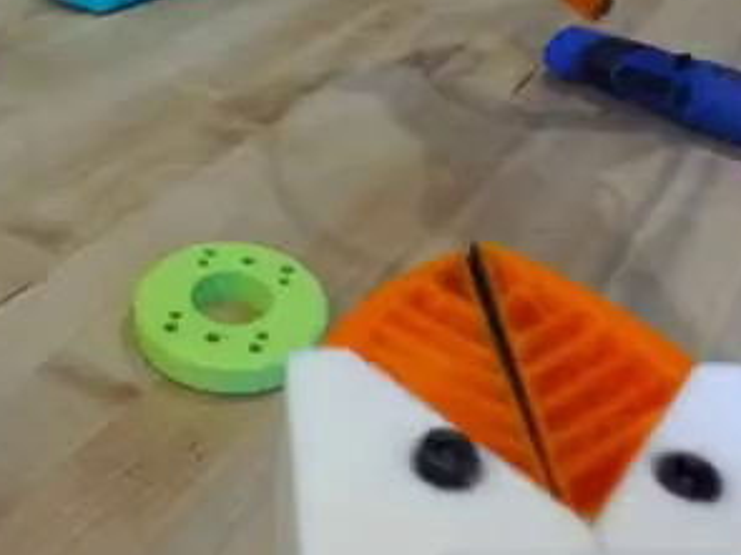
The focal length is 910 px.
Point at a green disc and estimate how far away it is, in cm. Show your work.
Position in the image: (229, 305)
Endpoints: (134, 317), (327, 317)
Size in pixels = 327 - 134 = 193 px
Actual size ~ 8.6 cm
Depth = focal length * actual size / size in pixels = 910 * 8.6 / 193 = 40.5 cm
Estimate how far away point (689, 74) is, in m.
0.594
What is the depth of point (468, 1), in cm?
77.4
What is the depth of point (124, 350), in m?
0.411
